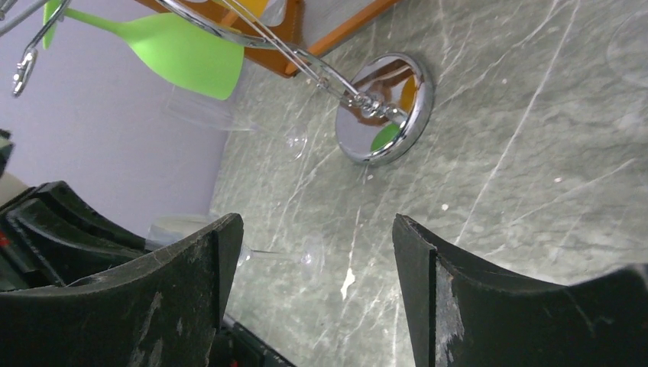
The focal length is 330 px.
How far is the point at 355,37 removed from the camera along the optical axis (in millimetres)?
510

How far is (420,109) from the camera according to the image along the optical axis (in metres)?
0.358

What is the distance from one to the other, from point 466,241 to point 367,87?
0.737ft

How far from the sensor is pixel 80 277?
10.73 inches

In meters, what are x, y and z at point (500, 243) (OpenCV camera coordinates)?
(0.143, 0.052, 0.277)

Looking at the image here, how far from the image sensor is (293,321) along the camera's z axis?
1.498ft

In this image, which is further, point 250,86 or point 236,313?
point 250,86

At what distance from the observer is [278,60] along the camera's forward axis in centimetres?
60.1

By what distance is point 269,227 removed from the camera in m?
0.562

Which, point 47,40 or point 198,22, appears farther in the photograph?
point 47,40

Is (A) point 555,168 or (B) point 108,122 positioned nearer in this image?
(A) point 555,168

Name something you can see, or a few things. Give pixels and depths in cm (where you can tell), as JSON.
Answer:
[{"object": "orange shelf", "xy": [336, 27], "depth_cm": 55.2}, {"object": "clear wine glass", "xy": [309, 256]}, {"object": "green glass", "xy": [179, 50]}, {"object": "rack", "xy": [384, 111], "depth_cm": 38.8}]

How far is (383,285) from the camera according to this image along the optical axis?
35.7 centimetres

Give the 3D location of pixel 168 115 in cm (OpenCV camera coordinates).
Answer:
(-36.9, -15.1, 75.5)

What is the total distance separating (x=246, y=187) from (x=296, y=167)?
0.174 metres

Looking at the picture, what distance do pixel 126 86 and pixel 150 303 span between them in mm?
777

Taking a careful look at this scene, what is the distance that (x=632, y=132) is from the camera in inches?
8.99

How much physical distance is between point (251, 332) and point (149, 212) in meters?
0.383
